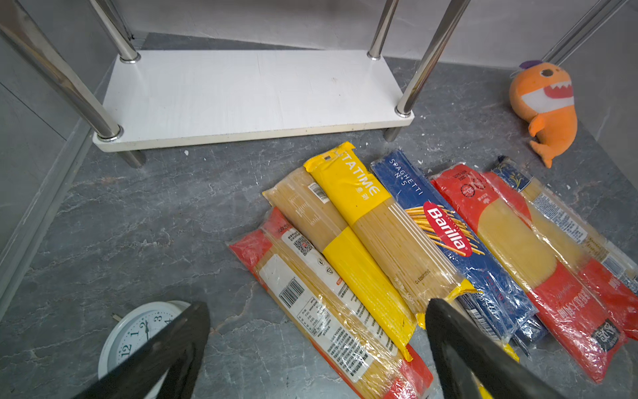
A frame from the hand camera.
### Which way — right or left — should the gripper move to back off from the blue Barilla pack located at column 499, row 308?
Left.

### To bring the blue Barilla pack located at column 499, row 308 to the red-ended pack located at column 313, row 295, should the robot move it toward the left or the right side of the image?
Left.

